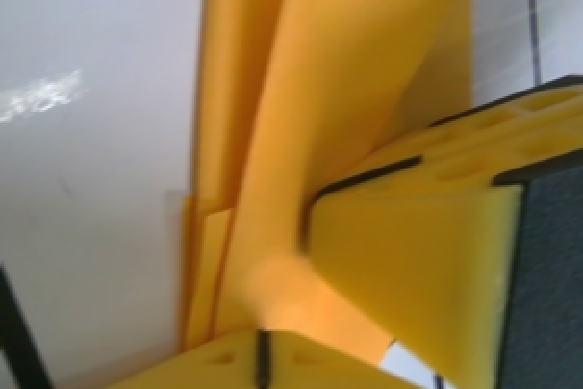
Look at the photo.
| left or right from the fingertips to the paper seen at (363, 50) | right |
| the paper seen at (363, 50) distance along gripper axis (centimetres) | 3.1 |
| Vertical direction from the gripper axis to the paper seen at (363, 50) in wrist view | up |
